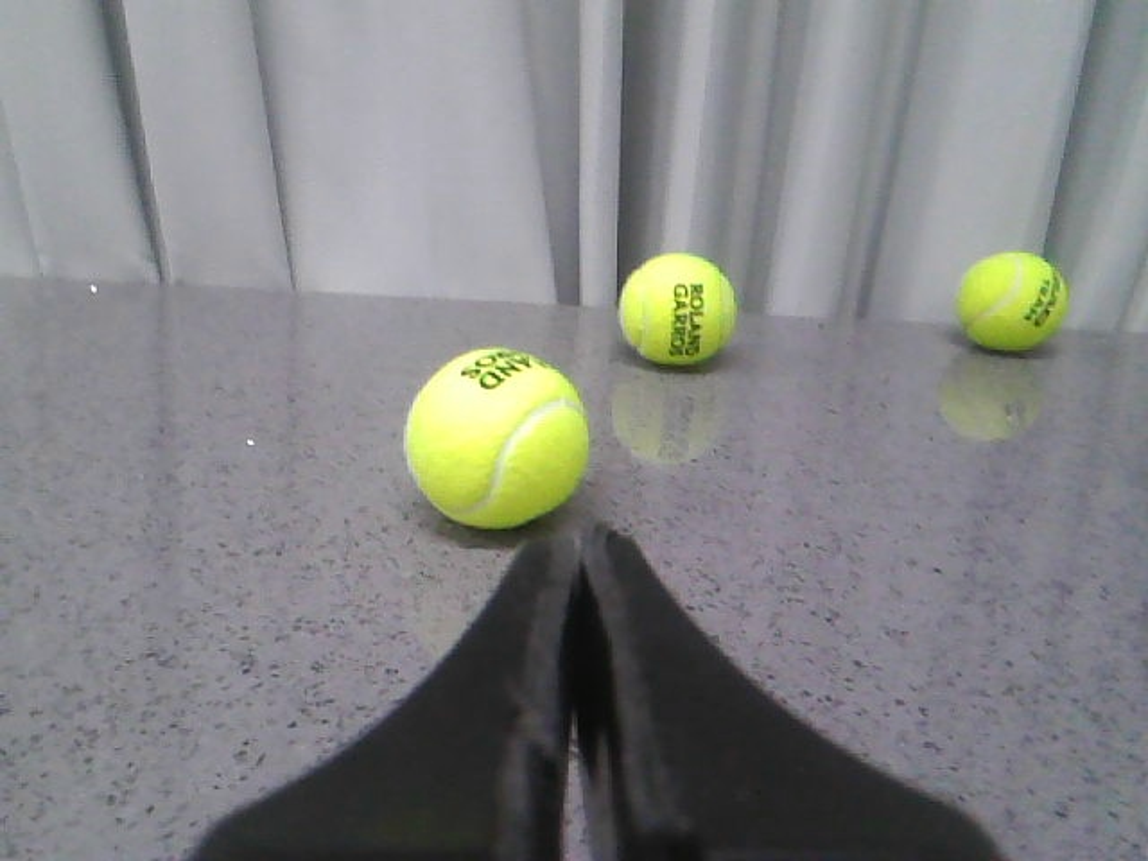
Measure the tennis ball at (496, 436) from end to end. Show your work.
Real span ~ 6.6 cm
Edge pixels: (414, 478), (578, 396)
Span in pixels = sqrt((578 - 414)**2 + (478 - 396)**2) = 183 px
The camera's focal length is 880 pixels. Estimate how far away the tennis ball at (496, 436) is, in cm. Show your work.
Distance = focal length * real span / span in pixels = 880 * 6.6 / 183 = 31.7 cm
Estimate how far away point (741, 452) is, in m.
0.41
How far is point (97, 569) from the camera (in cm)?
29.7
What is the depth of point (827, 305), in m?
0.66
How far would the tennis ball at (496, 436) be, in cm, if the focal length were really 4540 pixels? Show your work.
Distance = focal length * real span / span in pixels = 4540 * 6.6 / 183 = 163.7 cm
